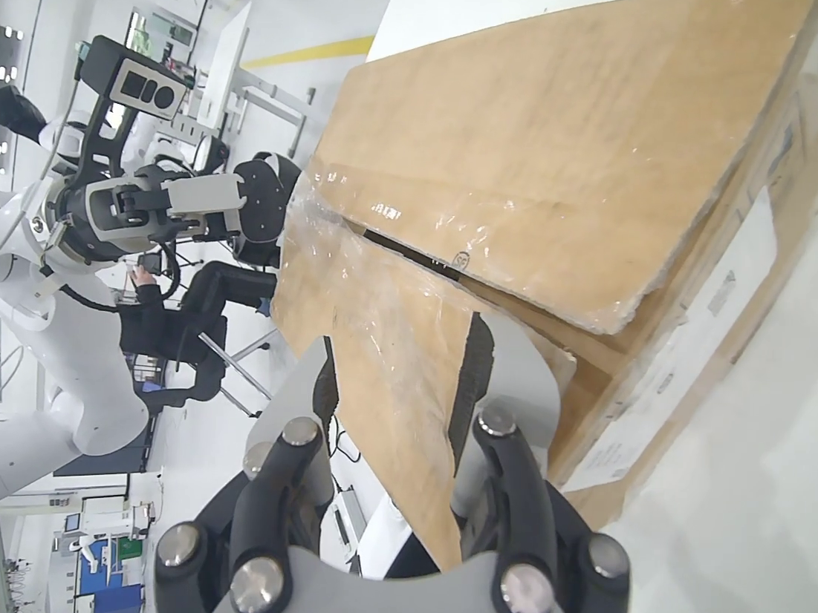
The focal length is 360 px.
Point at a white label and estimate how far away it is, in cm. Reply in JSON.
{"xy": [689, 353], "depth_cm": 14.3}
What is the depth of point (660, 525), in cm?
22.6
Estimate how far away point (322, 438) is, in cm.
8.6
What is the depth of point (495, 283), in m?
0.14
